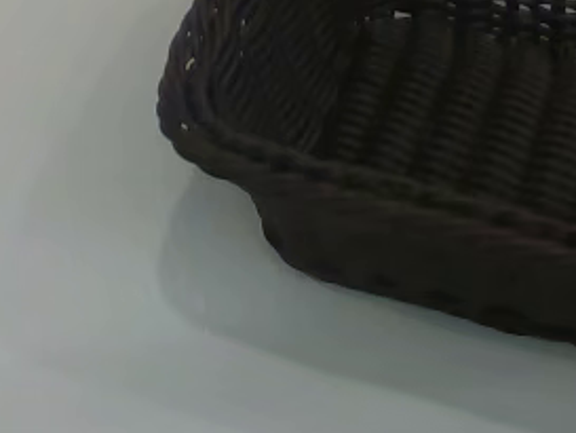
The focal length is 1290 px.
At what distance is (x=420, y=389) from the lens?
47.5 cm

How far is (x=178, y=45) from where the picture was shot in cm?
45.2

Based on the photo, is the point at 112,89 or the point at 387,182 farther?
the point at 112,89

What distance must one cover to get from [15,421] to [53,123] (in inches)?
5.61

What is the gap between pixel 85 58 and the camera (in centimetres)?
58.2

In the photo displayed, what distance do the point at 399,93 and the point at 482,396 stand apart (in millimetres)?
144

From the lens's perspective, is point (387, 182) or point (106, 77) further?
point (106, 77)

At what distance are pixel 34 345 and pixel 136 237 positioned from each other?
0.199 ft

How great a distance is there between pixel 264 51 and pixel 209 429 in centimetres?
14.6

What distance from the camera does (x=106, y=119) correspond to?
559 mm

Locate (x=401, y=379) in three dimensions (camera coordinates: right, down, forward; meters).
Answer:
(0.042, 0.061, 0.478)

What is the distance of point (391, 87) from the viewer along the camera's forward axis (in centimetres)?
55.4

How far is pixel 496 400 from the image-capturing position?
0.471 metres

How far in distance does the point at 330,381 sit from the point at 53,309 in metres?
0.111

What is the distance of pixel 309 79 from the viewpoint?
548 millimetres

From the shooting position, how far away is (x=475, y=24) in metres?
0.564

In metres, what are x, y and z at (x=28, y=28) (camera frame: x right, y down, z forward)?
(-0.115, -0.083, 0.594)

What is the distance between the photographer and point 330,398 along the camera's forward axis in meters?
0.474

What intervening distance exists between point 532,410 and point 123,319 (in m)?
0.159

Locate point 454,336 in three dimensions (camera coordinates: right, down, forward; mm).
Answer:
(64, 46, 488)
